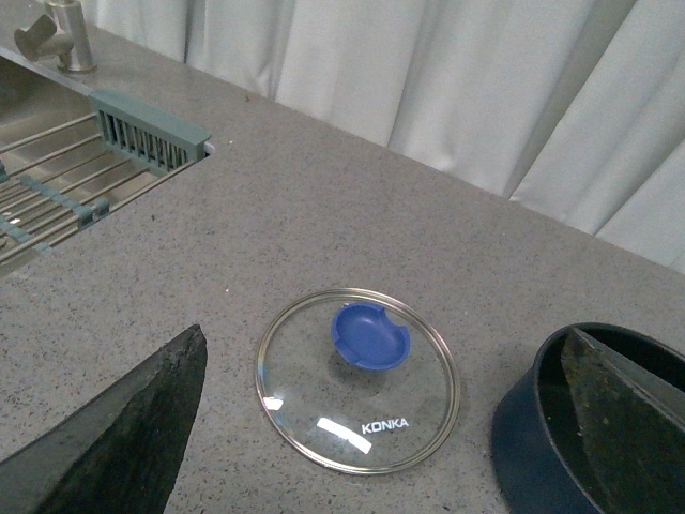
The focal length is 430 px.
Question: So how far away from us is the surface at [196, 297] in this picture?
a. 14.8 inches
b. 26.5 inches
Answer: a

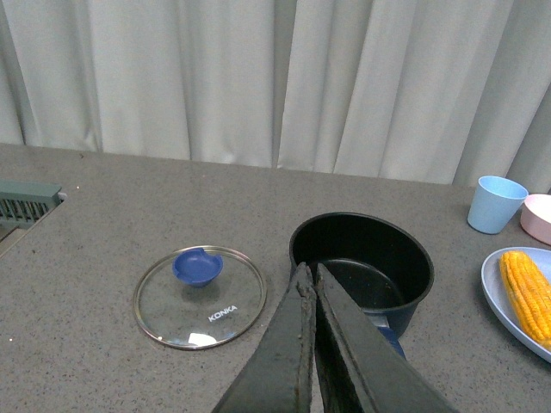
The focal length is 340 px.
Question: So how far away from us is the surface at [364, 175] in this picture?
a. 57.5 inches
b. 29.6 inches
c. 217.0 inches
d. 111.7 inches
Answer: b

